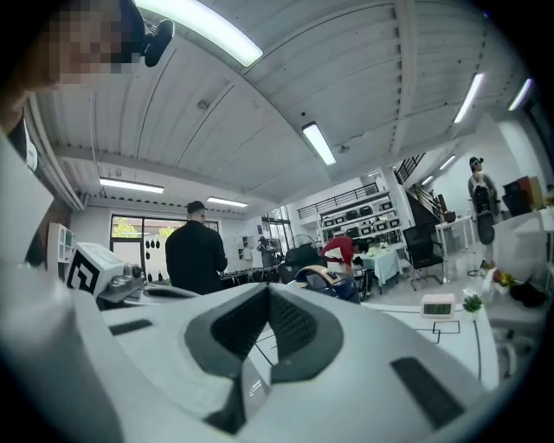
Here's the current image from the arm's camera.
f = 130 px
How far is it from the point at (247, 134) over to the spot at pixel (333, 283)? Report lengths in metres. Answer in a sentence.
Measured in 3D, the distance from the point at (247, 134) to the spot at pixel (333, 283) is 2.12 m.
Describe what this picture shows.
A wide fisheye view of a bright, white workshop-like room with several people, tables, shelves and chairs, seen from behind a gripper with dark-tipped jaws.
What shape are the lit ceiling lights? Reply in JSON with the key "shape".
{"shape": "long and narrow, like bars"}
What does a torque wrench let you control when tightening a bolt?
It lets you control how much twisting force is applied to the bolt.
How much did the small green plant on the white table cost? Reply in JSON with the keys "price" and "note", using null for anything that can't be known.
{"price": null, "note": "The photo can't show what the plant cost."}
